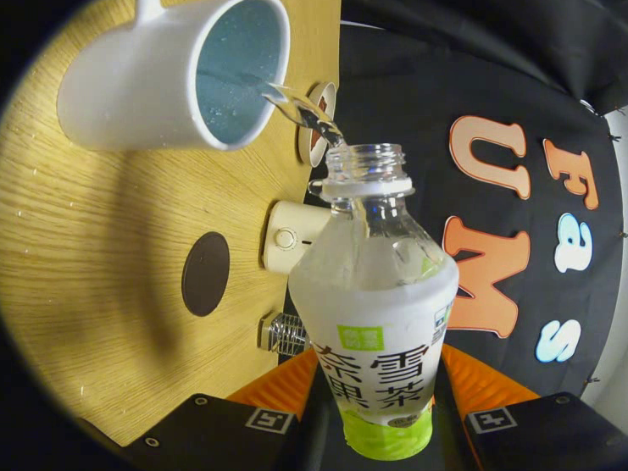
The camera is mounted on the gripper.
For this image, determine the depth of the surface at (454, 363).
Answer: Approximately 0.101 meters
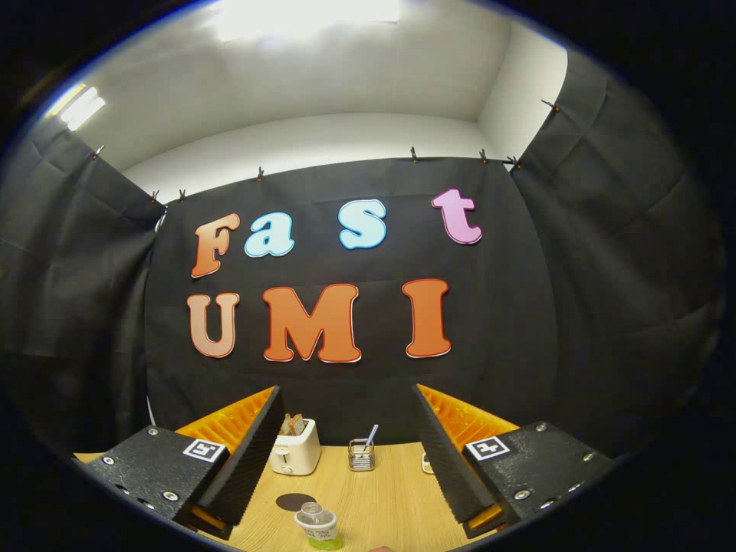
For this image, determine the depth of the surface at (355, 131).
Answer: Approximately 1.746 meters
